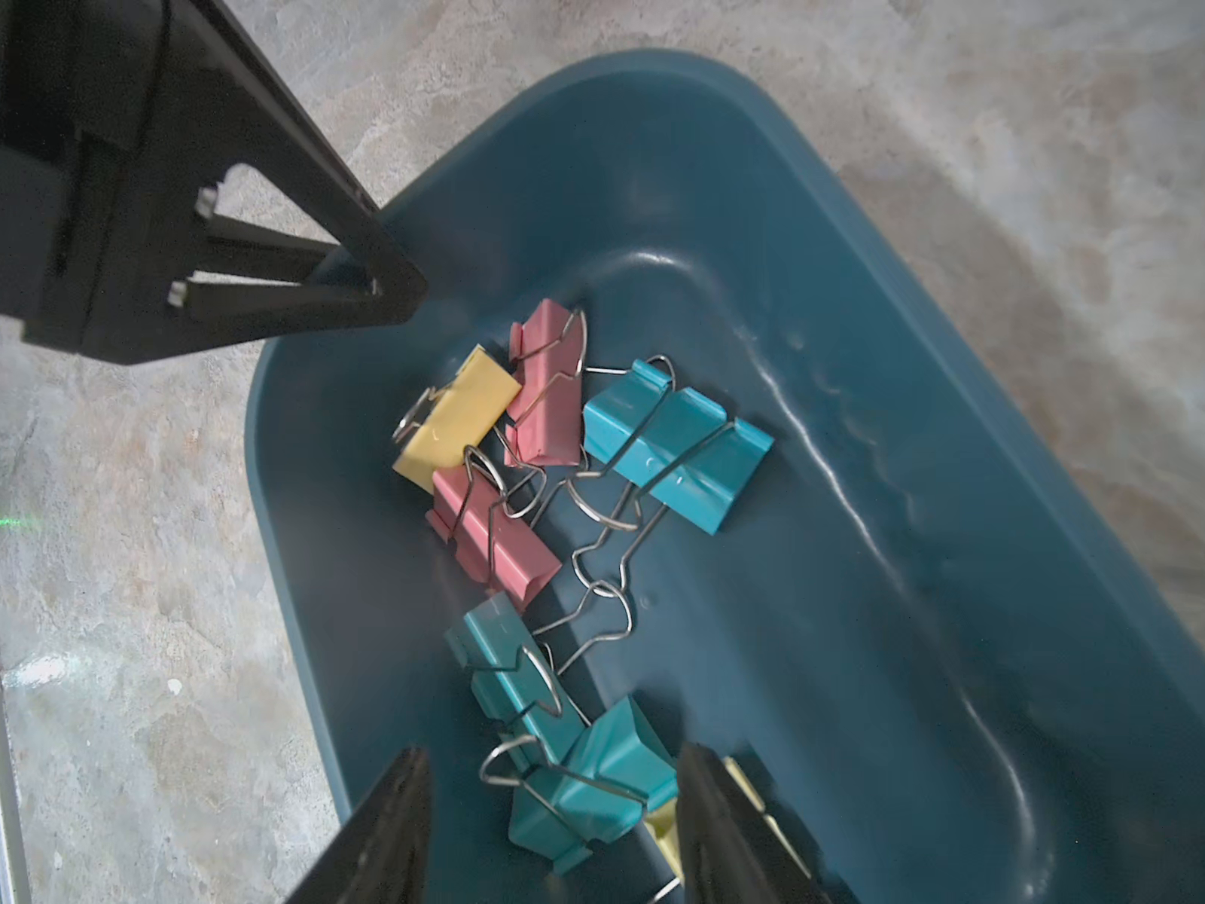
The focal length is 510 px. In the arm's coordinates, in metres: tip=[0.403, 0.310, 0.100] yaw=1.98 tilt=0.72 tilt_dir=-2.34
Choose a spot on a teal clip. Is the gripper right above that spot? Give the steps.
Teal clip: at (587, 789)
Going straight down, the gripper lands at: (624, 695)
Error right in the picture: about -0.011 m
Error up in the picture: about -0.025 m
Picture right, in the arm's axes = (cos(yaw), sin(yaw)) = (cos(1.98), sin(1.98)) = (-0.398, 0.917)
Picture up, in the arm's axes = (-sin(yaw), cos(yaw)) = (-0.917, -0.398)
Move = error right * picture right + error up * picture up = -0.011 * (-0.398, 0.917) + (-0.025) * (-0.917, -0.398) = (0.027, 0.000) m
Goal = tip + move = (0.403, 0.310) + (0.027, 0.000) = (0.430, 0.310) m
Distance to move = sqrt(0.027^2 + 0.000^2) = 0.027 m
Lined up (within 0.02 m)? 0.027 >= 0.02, so no
